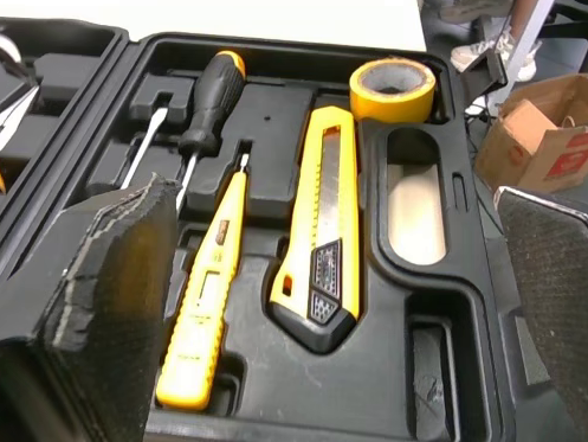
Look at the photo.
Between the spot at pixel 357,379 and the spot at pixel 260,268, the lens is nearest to the spot at pixel 357,379.
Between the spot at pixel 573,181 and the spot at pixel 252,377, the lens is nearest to the spot at pixel 252,377.
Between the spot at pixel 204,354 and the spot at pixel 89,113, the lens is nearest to the spot at pixel 204,354.
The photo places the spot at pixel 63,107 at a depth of 260mm.
